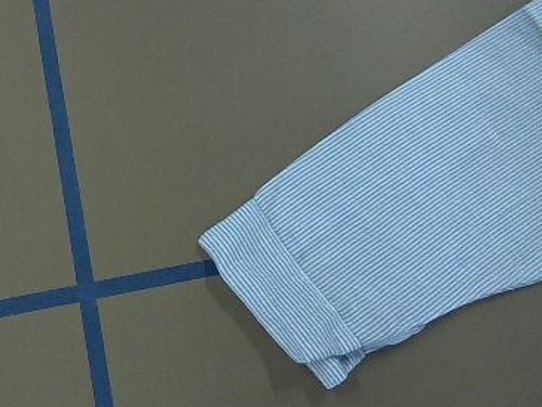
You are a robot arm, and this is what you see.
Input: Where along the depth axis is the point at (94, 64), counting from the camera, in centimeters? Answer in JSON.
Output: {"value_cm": 42.4}
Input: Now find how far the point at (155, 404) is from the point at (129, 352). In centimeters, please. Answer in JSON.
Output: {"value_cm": 3.2}
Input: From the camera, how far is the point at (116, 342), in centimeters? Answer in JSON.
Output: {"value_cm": 39.9}
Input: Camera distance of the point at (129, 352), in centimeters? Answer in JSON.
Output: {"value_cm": 40.0}
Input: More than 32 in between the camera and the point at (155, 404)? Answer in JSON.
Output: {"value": false}
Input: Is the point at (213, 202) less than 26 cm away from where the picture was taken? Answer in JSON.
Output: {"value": false}
